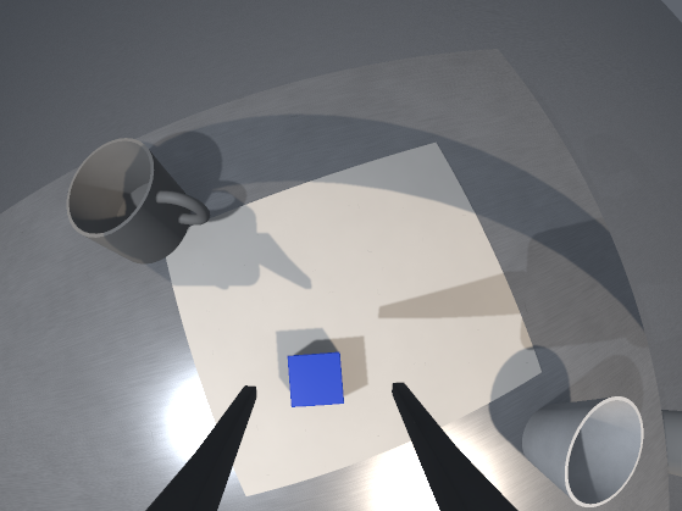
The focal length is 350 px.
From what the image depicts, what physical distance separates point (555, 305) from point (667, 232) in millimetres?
1552

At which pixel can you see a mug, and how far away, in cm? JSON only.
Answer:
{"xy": [121, 192], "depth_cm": 30.4}

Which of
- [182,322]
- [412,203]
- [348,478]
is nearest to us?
[348,478]

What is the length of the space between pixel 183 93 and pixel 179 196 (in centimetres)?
127.0

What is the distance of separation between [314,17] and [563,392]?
5.493 feet

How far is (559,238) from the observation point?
32.3cm

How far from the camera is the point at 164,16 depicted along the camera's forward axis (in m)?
1.393

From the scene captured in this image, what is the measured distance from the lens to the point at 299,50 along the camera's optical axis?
129.4 centimetres

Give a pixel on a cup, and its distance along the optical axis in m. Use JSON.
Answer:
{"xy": [593, 449], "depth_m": 0.229}

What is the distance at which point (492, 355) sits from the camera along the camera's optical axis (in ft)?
0.941

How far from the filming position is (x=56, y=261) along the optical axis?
302mm

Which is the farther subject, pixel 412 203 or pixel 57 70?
pixel 57 70

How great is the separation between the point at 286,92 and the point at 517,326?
34.2 centimetres

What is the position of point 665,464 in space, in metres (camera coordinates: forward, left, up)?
(0.249, -0.415, -0.256)

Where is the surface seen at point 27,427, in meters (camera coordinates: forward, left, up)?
(0.247, 0.352, -0.192)

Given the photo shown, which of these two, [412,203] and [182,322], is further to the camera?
[412,203]

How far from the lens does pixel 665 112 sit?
135.4 cm

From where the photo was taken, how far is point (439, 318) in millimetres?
295

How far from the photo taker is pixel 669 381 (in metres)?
0.946

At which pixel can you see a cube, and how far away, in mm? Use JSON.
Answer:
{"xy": [315, 379], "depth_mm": 242}
